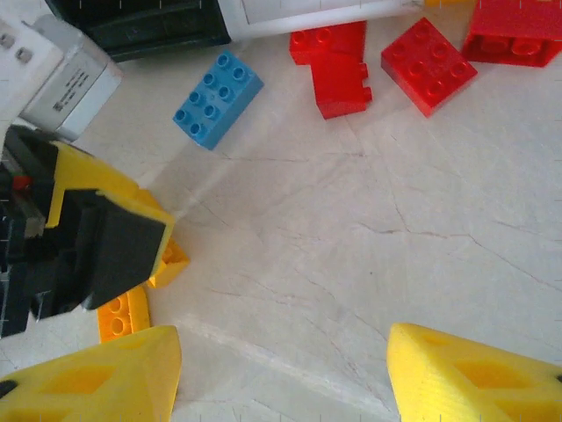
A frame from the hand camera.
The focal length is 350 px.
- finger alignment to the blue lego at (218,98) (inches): left 1.7, up 1.5
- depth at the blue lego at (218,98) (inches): 9.5
